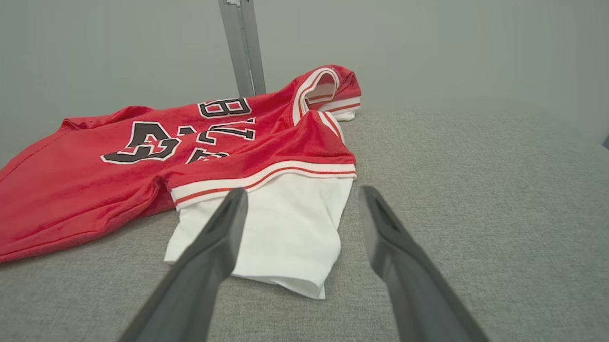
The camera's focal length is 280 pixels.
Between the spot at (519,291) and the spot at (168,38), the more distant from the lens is the spot at (168,38).
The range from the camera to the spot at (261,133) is 12 inches.
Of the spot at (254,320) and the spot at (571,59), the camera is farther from the spot at (571,59).
